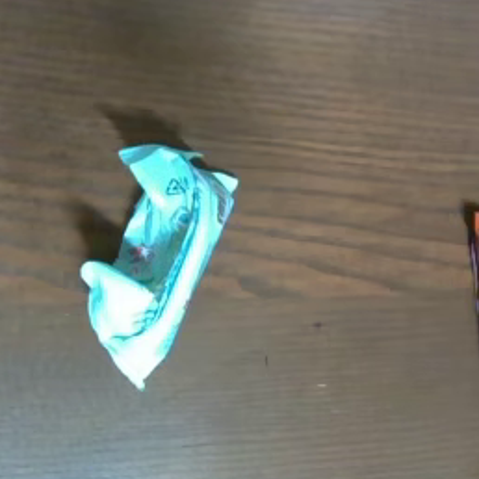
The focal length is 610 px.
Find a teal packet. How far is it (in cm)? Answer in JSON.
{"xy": [140, 286], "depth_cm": 28.2}
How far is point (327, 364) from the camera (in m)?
0.361
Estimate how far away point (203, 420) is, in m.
0.340
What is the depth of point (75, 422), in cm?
32.1
